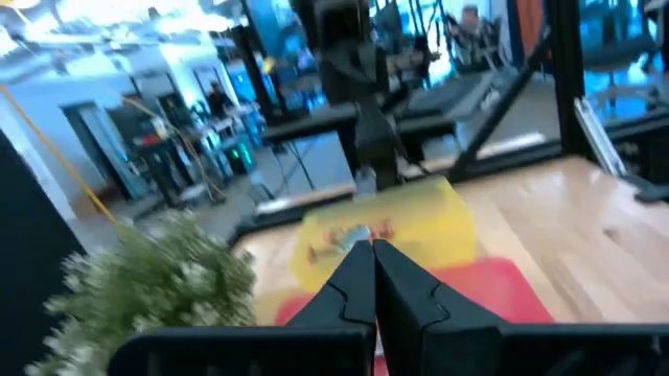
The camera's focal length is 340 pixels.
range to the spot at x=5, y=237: 182.2 centimeters
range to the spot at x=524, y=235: 47.3 centimeters
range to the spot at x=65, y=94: 428.8 centimeters
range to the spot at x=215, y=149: 468.5 centimeters
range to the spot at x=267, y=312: 49.4 centimeters
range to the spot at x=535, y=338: 3.4 centimeters
